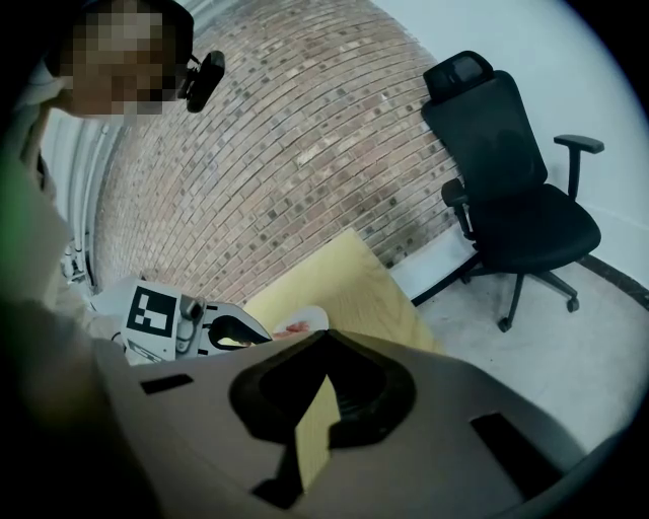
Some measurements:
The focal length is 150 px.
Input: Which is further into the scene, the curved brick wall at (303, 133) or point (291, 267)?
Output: The farther one is point (291, 267).
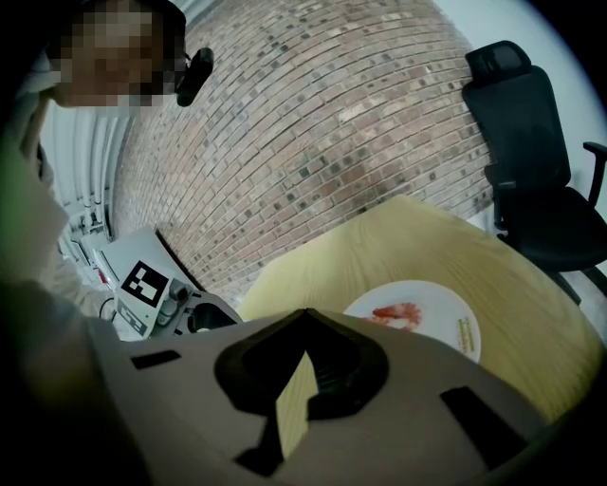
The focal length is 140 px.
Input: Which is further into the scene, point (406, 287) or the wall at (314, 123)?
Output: The farther one is the wall at (314, 123).
